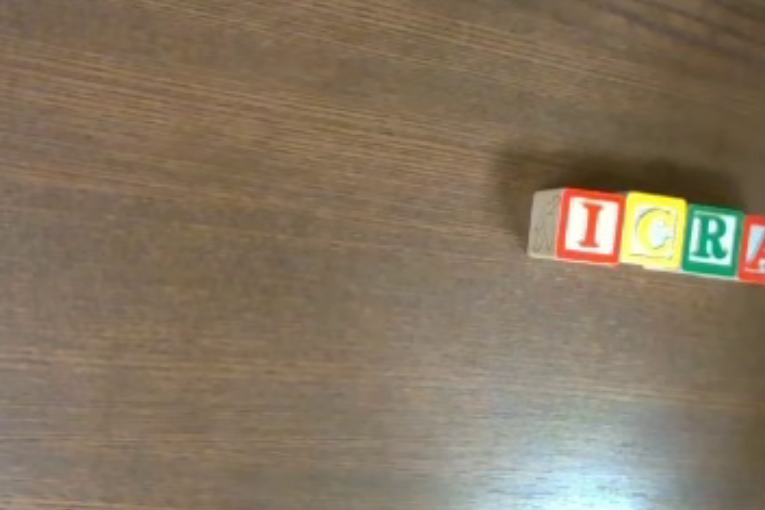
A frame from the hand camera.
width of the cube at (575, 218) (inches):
1.5
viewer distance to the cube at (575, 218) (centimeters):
29.3
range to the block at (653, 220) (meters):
0.302
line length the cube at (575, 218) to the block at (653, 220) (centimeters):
3.6
